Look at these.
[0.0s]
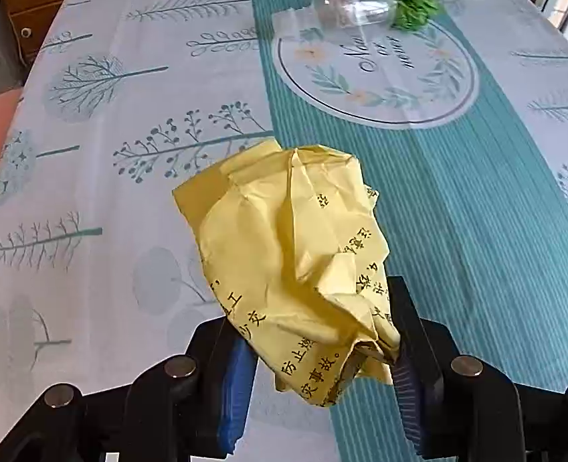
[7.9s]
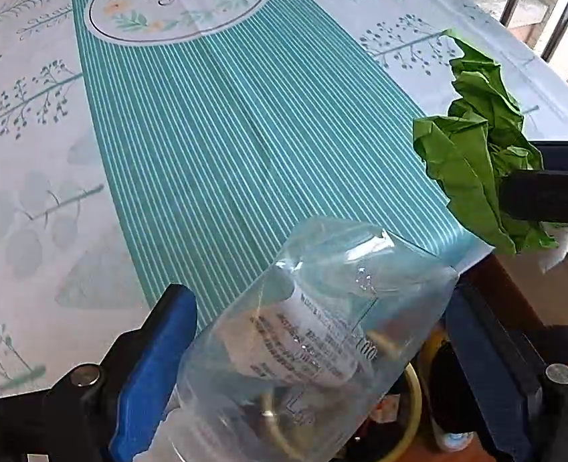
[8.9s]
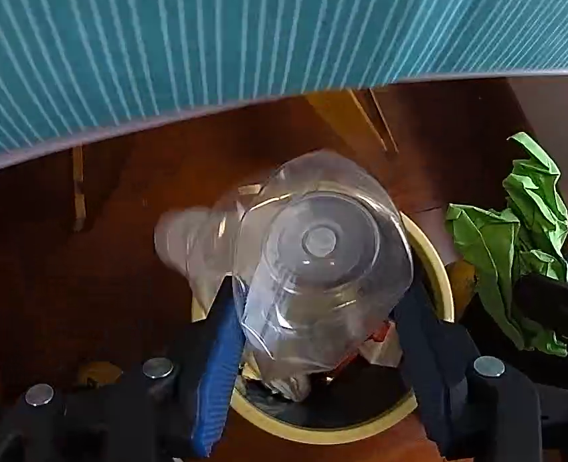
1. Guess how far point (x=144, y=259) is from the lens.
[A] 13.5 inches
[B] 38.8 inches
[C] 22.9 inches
C
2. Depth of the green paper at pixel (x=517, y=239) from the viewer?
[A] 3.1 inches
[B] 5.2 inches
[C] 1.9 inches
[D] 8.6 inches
B
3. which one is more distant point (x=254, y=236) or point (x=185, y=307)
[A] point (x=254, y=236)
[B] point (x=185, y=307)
B
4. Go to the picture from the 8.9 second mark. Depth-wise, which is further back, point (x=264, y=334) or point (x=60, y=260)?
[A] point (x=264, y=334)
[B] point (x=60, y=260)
B
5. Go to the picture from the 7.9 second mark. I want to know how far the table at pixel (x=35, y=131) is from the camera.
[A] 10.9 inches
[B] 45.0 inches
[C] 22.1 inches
A
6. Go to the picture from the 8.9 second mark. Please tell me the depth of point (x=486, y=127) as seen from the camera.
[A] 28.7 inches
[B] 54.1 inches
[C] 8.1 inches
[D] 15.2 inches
A
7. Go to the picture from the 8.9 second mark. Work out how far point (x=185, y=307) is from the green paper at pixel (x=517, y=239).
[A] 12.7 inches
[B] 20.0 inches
B
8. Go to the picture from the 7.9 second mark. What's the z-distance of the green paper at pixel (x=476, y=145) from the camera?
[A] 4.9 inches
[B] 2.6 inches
A
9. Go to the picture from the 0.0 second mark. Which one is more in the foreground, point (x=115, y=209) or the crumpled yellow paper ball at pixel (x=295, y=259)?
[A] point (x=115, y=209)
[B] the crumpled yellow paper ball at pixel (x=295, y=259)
B
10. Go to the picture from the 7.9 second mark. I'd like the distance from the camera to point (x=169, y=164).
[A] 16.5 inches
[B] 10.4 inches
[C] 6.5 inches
B
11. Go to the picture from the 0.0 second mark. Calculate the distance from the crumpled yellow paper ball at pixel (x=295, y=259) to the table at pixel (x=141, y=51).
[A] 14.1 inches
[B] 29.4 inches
A
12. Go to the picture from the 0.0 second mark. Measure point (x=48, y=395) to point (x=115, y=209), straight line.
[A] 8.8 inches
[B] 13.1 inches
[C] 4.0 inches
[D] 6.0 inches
A
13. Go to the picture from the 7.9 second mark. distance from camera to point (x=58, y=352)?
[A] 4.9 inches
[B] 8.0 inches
B
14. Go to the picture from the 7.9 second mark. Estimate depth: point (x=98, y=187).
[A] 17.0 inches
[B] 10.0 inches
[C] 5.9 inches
B
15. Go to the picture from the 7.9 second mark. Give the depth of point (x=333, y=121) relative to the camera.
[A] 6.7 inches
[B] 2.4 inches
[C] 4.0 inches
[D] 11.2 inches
D
